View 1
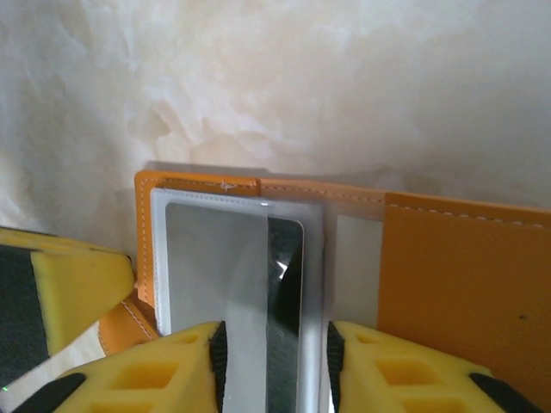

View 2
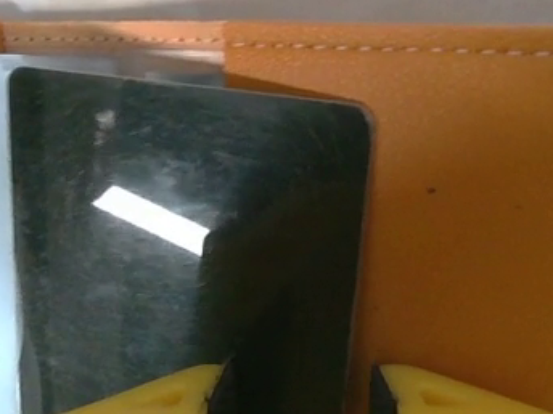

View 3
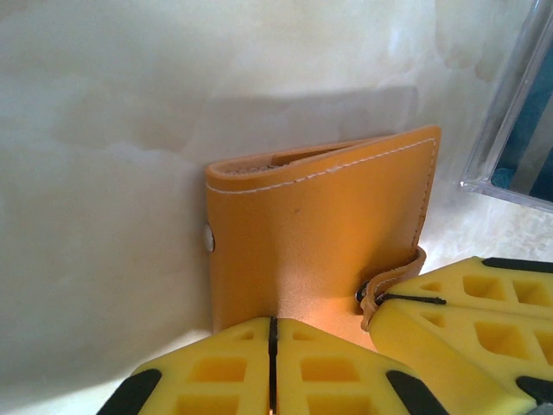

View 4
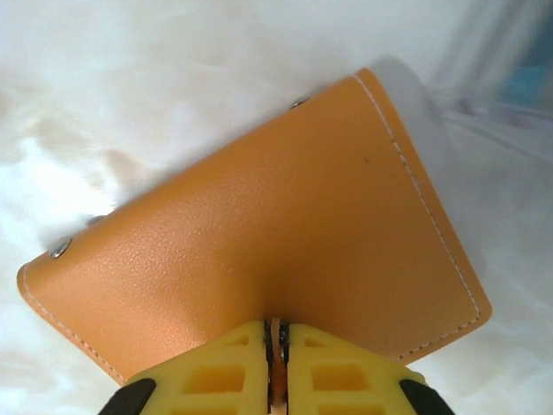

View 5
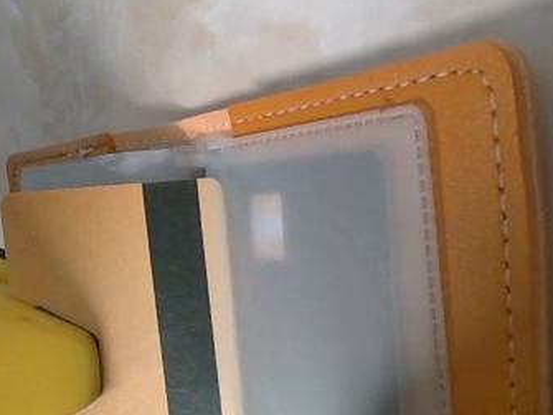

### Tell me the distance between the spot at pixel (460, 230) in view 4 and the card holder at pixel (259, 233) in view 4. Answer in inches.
2.2 inches

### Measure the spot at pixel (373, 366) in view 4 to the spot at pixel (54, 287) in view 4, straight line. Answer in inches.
3.3 inches

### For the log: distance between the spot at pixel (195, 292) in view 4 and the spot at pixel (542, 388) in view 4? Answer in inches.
4.6 inches

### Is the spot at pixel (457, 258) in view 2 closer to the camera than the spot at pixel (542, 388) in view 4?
yes

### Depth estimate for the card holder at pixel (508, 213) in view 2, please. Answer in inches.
3.2 inches

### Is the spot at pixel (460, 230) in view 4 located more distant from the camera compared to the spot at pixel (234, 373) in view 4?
yes

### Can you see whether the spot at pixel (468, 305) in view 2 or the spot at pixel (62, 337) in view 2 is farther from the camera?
the spot at pixel (62, 337) in view 2

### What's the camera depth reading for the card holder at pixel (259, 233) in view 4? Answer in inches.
3.5 inches

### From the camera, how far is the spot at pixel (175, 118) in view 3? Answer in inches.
2.6 inches

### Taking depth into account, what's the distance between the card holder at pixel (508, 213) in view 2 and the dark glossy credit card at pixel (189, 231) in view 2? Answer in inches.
1.8 inches

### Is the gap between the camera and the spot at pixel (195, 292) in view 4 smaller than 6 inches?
yes

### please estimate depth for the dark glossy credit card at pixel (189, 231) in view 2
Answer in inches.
3.7 inches

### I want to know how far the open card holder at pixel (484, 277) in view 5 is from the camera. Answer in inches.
3.1 inches

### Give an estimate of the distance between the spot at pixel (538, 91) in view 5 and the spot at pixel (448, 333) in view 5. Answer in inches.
1.3 inches

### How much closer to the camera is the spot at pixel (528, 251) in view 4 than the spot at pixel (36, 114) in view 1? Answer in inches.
2.9 inches

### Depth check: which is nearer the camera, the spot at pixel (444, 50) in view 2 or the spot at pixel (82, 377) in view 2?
the spot at pixel (444, 50) in view 2

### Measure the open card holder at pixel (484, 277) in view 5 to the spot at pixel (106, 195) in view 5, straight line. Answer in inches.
3.2 inches

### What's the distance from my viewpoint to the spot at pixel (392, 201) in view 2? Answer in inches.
3.4 inches

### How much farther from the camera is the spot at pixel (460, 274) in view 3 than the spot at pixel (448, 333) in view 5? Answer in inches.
0.9 inches

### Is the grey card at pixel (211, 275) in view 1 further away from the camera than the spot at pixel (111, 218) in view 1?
no

